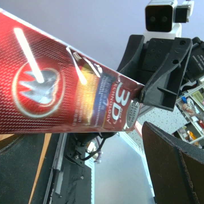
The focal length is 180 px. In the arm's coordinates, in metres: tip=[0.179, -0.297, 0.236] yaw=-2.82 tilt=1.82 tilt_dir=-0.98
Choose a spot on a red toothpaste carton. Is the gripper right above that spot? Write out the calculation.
Red toothpaste carton: pixel (29, 81)
Going straight down, the gripper lands at: (93, 127)
Gap right in the picture: about -0.062 m
Gap up in the picture: about -0.037 m, after correcting for the viewing angle (in raw pixels, the point is above the landing spot)
Picture right, in the arm's axes = (cos(yaw), sin(yaw)) = (cos(-2.82), sin(-2.82)) = (-0.949, -0.316)
Picture up, in the arm's axes = (-sin(yaw), cos(yaw)) = (0.316, -0.949)
Move = gap right * picture right + gap up * picture up = -0.062 * (-0.949, -0.316) + (-0.037) * (0.316, -0.949) = (0.047, 0.055) m
Goal = tip + move = (0.179, -0.297) + (0.047, 0.055) = (0.226, -0.242) m
Length of the move = sqrt(0.047^2 + 0.055^2) = 0.072 m
Lined up (within 0.02 m)? 0.072 >= 0.02, so no
